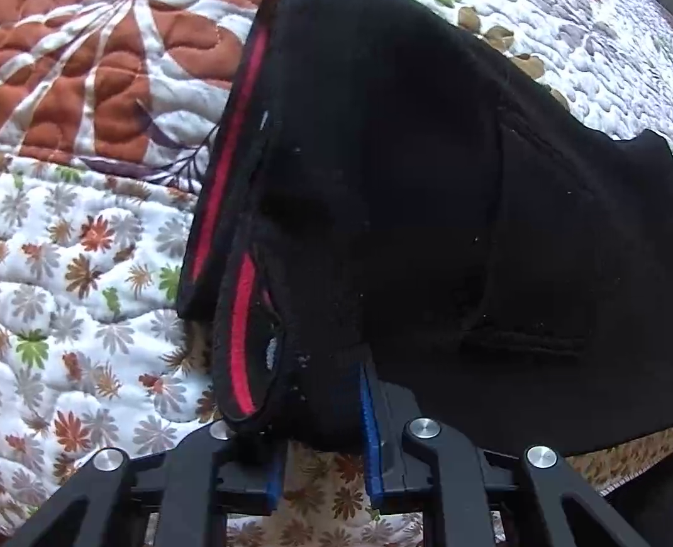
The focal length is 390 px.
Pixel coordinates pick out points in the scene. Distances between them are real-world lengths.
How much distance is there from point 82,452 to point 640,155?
361 mm

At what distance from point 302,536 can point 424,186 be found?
0.136m

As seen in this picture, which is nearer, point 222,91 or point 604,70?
point 222,91

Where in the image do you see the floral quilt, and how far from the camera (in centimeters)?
(9, 206), 10.1 centimeters

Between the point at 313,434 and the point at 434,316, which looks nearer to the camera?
the point at 313,434

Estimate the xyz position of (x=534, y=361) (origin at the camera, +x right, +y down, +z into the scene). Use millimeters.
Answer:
(89, 40, 153)

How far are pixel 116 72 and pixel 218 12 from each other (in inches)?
2.04

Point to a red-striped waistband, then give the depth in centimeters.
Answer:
(238,332), 8.8 centimeters

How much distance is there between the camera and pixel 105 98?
0.118 m

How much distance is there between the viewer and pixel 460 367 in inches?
5.40

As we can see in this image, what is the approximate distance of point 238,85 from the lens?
124 millimetres

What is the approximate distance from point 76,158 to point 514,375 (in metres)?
0.194

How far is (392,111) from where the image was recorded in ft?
0.375

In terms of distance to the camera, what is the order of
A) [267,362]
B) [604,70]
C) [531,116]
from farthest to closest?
[604,70], [531,116], [267,362]

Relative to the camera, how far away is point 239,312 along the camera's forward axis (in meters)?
0.089

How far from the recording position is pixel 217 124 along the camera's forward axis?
5.23 inches

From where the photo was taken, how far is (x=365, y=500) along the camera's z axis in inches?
5.30

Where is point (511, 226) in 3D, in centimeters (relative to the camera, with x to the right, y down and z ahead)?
(7.1, -1.8, 14.4)

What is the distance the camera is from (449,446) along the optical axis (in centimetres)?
7.1
